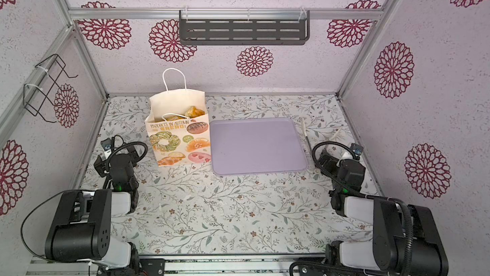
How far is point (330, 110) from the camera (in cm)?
117.5
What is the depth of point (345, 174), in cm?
72.7
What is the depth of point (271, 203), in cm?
89.7
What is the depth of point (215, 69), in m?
1.174
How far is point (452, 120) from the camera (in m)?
0.711
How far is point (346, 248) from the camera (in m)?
0.637
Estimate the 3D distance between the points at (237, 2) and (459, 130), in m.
0.789
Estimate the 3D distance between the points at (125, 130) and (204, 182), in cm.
43.1
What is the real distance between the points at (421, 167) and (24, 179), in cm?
125.1
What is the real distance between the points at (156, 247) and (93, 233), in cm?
41.7
